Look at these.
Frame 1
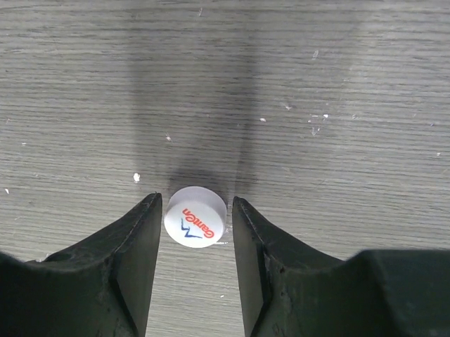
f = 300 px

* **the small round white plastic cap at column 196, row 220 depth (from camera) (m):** 0.149
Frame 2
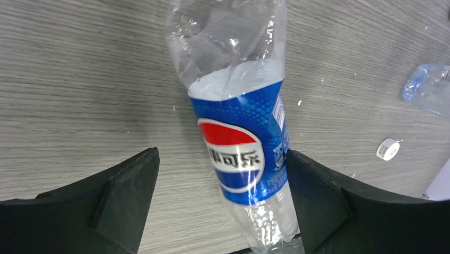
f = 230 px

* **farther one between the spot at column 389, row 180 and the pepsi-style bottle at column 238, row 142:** spot at column 389, row 180
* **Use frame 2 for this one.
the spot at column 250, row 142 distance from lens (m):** 0.125
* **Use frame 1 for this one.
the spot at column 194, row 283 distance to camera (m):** 0.190
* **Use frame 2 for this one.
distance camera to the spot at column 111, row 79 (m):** 0.130
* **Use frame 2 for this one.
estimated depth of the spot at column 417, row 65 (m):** 0.267
